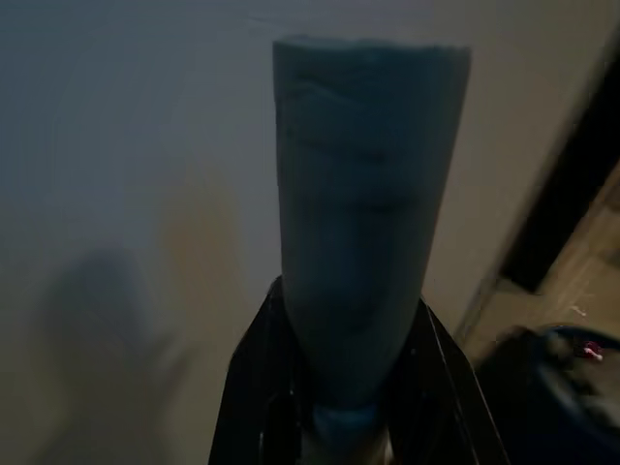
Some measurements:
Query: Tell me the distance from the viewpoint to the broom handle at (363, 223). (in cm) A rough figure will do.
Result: 5 centimeters
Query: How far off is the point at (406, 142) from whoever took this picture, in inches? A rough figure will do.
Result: 2 inches
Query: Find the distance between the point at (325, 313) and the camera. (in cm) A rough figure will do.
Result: 6 centimeters
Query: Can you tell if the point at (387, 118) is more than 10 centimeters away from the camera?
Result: Nope
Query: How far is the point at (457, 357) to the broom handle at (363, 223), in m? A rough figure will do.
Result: 0.04 meters
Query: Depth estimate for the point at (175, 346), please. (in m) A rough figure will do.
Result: 0.19 meters
